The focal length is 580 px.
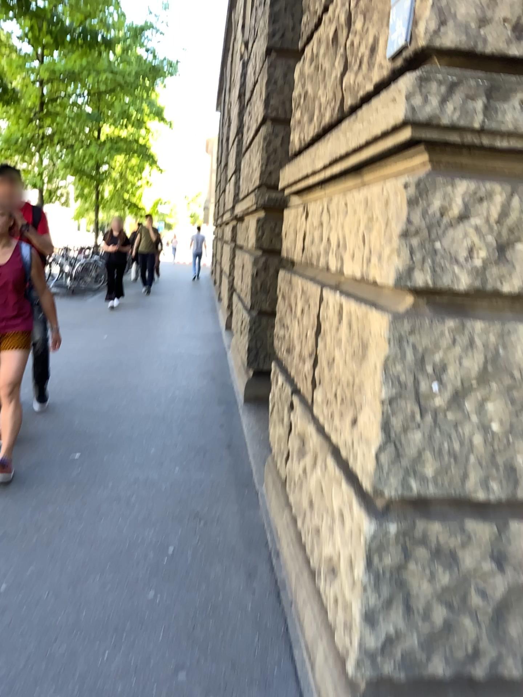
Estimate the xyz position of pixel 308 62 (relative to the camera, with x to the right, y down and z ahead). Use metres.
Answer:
(0.20, -1.25, 2.57)

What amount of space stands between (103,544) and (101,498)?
0.48 m

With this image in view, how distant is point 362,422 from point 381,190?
0.58 meters

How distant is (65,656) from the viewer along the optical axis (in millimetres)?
1929

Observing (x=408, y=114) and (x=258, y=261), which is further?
(x=258, y=261)

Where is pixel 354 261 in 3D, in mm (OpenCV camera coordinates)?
(256, -238, 1628)

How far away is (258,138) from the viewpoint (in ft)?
16.1

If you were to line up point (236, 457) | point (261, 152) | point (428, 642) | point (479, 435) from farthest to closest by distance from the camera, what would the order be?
point (261, 152), point (236, 457), point (428, 642), point (479, 435)

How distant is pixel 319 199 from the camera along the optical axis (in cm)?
219

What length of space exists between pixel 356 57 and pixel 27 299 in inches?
97.6

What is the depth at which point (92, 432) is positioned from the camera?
4.03m

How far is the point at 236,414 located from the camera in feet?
15.5

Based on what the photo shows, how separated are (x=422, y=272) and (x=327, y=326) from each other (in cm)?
65

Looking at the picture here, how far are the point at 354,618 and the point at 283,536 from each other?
1.05 meters

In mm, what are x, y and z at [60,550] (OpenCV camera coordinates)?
(-890, 894, 2555)

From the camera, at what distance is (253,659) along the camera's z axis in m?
1.97

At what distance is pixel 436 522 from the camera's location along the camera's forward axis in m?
1.46

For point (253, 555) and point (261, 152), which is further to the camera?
point (261, 152)

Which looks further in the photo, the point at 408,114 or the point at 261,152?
the point at 261,152

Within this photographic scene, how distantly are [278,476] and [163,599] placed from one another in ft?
2.68

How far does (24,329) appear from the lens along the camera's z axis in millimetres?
3441

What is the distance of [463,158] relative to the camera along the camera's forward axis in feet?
4.42

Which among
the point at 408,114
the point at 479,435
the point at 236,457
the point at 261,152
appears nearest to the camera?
the point at 408,114
